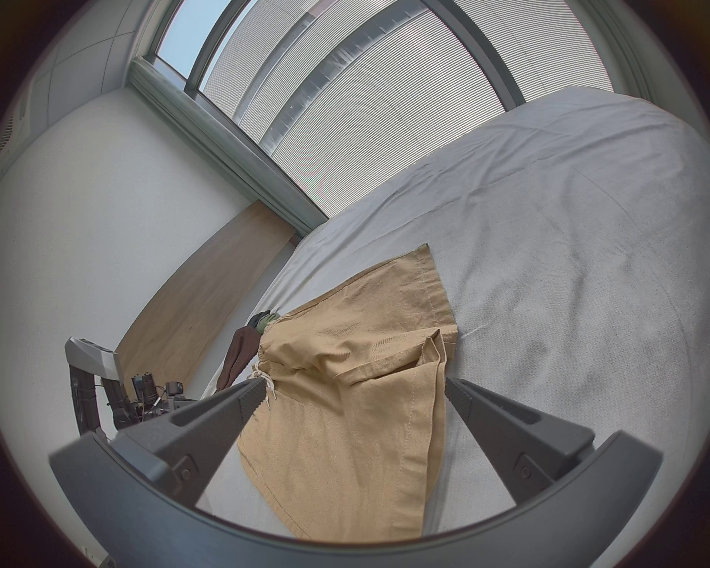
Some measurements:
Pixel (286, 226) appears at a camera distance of one hundred thirty-nine centimetres.
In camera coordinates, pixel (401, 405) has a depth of thirteen centimetres.
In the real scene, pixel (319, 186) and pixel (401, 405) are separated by one hundred thirty-five centimetres, point to point.
